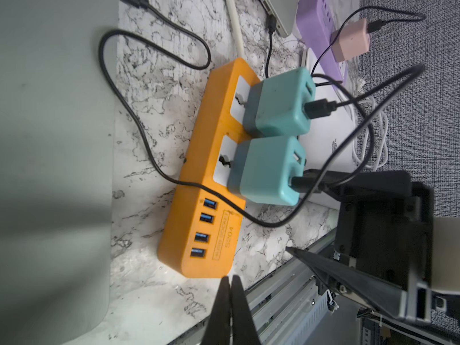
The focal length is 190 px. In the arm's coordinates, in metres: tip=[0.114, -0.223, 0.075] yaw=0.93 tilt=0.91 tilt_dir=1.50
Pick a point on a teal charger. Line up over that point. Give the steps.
Teal charger: pixel (268, 159)
Going straight down, the gripper lands at: (183, 261)
Offset right in the image ≈ 0.044 m
Offset up in the image ≈ 0.059 m
Image right, in the arm's axes = (cos(yaw), sin(yaw)) = (cos(0.93), sin(0.93)) = (0.598, 0.802)
Image up, in the arm's axes = (-sin(yaw), cos(yaw)) = (-0.802, 0.598)
Move = offset right · image right + offset up · image up = 0.044 · (0.598, 0.802) + 0.059 · (-0.802, 0.598) = (-0.021, 0.071) m
New position = tip + move = (0.114, -0.223) + (-0.021, 0.071) = (0.093, -0.152) m
Length of the move = √((-0.021)² + 0.071²) = 0.074 m
Lined up to begin with (within 0.02 m)? 0.074 ≥ 0.02, so no
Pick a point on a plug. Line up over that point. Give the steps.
Plug: pixel (320, 108)
Going straight down, the gripper lands at: (183, 261)
Offset right in the image ≈ 0.062 m
Offset up in the image ≈ 0.089 m
Image right, in the arm's axes = (cos(yaw), sin(yaw)) = (cos(0.93), sin(0.93)) = (0.598, 0.802)
Image up, in the arm's axes = (-sin(yaw), cos(yaw)) = (-0.802, 0.598)
Move = offset right · image right + offset up · image up = 0.062 · (0.598, 0.802) + 0.089 · (-0.802, 0.598) = (-0.034, 0.103) m
New position = tip + move = (0.114, -0.223) + (-0.034, 0.103) = (0.080, -0.120) m
Length of the move = √((-0.034)² + 0.103²) = 0.108 m
Lined up to begin with (within 0.02 m)? 0.108 ≥ 0.02, so no
